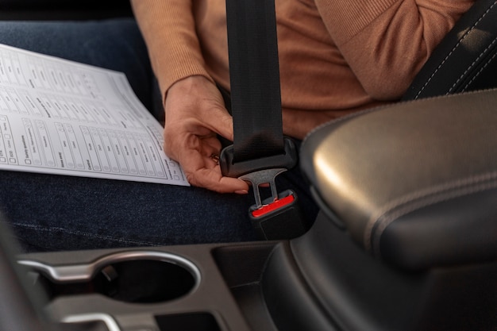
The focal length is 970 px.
Q1. How wide does the seat belt buckle near column 275, row 205 measure? Give it in centimeters. Format: JSON
A1. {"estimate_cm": 6.1}

Q2. How long is the red release button near column 273, row 206 in reality? Give it in centimeters. Format: JSON
A2. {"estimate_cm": 4.2}

Q3. Range to the cup holder near column 121, row 278? Give it in centimeters. Format: JSON
A3. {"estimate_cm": 84.6}

